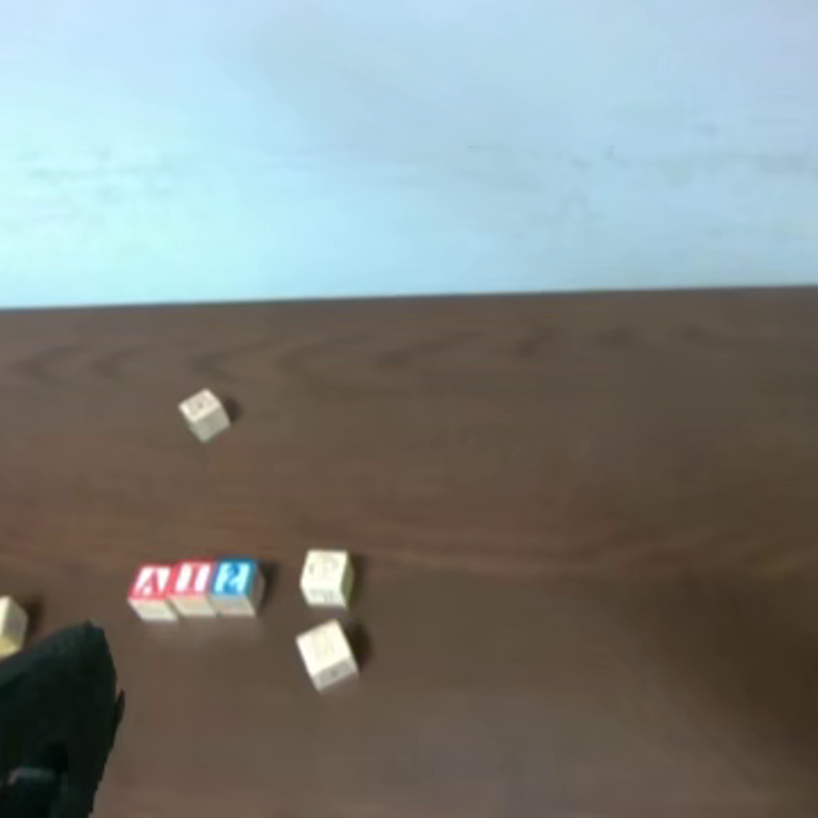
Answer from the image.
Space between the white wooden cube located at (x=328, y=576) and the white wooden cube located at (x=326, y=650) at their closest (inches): 1.1 inches
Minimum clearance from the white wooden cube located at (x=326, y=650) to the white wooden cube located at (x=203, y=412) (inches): 9.7 inches
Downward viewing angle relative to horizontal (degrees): 46 deg
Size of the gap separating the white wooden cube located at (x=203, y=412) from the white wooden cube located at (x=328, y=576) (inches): 7.5 inches
